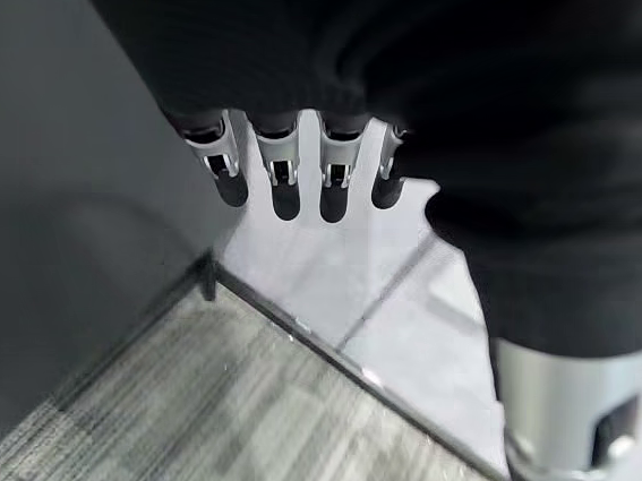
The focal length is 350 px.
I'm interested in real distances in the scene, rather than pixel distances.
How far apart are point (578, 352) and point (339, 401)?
0.573m

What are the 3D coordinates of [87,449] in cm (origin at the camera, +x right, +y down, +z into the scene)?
(-31.8, 28.6, 45.1)

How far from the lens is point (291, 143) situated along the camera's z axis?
13.8cm

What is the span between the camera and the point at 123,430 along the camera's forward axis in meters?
0.477

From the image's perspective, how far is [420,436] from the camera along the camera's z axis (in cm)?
58.5

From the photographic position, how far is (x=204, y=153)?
12.9 cm

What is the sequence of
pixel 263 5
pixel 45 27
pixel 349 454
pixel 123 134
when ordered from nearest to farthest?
1. pixel 263 5
2. pixel 45 27
3. pixel 123 134
4. pixel 349 454

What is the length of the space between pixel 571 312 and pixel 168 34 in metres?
0.093

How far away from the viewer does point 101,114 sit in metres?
0.193

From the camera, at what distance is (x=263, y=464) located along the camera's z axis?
1.621 ft

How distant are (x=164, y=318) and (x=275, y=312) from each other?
190mm

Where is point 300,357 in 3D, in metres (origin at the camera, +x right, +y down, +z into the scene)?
(-0.037, 0.210, 0.611)

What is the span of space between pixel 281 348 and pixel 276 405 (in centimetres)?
9.8

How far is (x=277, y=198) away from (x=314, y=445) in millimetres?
504

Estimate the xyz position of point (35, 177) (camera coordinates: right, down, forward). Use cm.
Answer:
(-14.8, -3.3, 18.2)

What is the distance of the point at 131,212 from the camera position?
0.844 ft

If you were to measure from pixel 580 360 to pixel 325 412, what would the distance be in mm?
564

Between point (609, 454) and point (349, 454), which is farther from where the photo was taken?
point (349, 454)

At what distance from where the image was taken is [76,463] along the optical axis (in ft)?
1.441

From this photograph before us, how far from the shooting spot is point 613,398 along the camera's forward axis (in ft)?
0.223

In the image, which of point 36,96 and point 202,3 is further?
point 36,96

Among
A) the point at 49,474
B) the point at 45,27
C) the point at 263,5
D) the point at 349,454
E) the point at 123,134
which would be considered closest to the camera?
the point at 263,5

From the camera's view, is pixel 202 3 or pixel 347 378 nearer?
pixel 202 3
